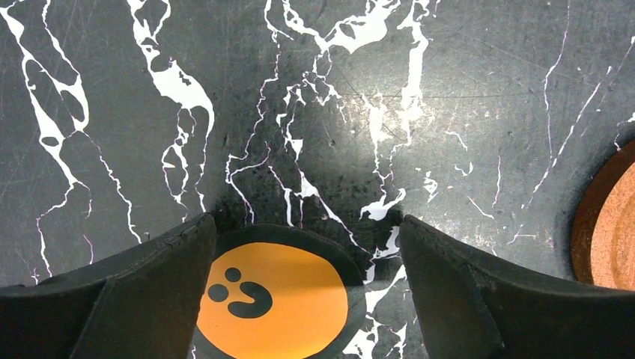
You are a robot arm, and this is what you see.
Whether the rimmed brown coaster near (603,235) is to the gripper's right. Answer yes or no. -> yes
